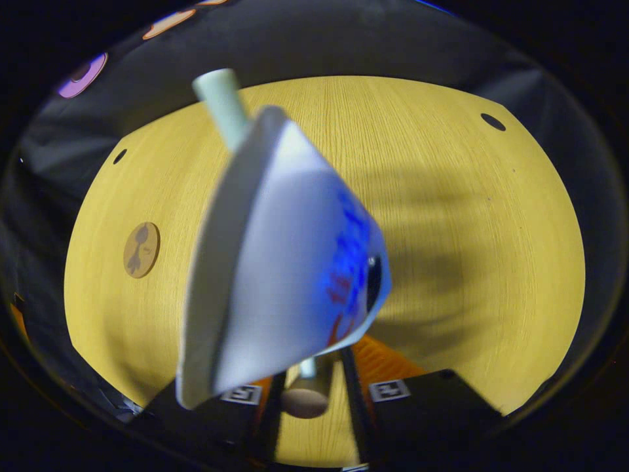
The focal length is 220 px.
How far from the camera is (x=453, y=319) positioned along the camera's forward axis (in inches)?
5.59

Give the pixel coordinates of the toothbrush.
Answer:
(223, 105)

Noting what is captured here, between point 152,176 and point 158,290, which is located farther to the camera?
point 152,176

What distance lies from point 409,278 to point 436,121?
0.269 metres

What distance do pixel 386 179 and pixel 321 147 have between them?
0.294ft

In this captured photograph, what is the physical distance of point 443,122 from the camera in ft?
0.761

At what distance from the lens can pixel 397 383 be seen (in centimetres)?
6.0

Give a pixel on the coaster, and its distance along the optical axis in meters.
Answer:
(141, 249), 0.202 meters

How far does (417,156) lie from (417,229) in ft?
0.354

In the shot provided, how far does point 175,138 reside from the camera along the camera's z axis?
0.290 m

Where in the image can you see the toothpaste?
[285,262]

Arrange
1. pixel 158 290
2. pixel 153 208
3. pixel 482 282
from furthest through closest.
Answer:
pixel 153 208 > pixel 158 290 > pixel 482 282

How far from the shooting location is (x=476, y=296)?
0.477 ft

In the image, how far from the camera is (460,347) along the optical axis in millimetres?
130

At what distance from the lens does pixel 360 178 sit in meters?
0.205

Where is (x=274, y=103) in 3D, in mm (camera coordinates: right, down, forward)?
(-67, -253, 285)

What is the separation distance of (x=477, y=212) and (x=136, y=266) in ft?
1.346

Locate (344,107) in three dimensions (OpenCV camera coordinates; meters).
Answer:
(0.046, -0.218, 0.259)

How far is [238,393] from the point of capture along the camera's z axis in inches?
2.35

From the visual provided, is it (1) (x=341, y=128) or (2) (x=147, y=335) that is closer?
(2) (x=147, y=335)
